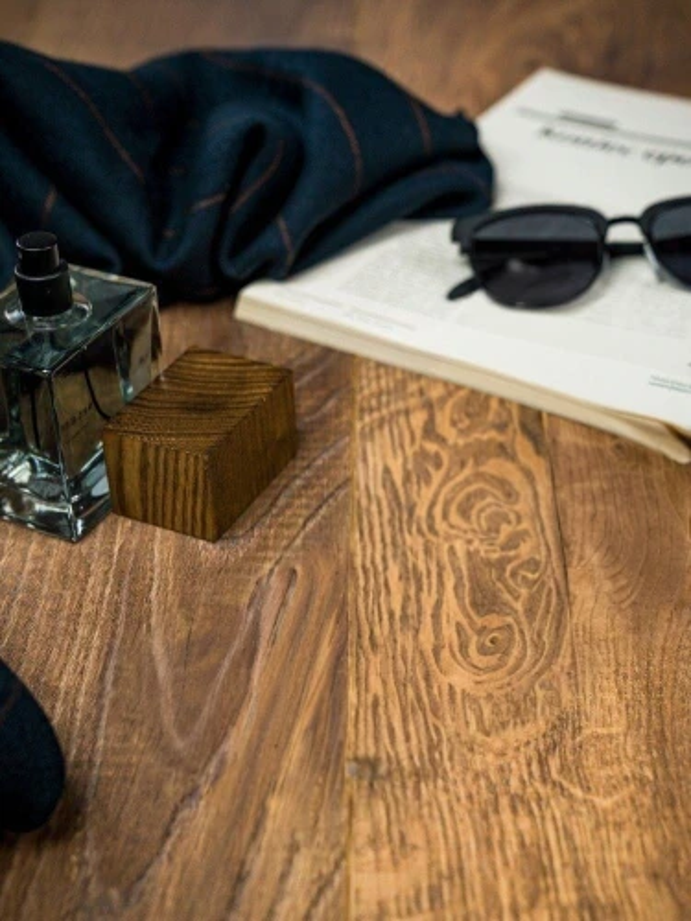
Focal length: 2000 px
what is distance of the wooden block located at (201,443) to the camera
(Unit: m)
0.591 meters.

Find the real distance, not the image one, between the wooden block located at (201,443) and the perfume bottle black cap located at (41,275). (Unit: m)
0.068 meters.

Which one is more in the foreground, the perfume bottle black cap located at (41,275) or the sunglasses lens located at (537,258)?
The perfume bottle black cap.

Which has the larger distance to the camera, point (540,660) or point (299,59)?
Point (299,59).

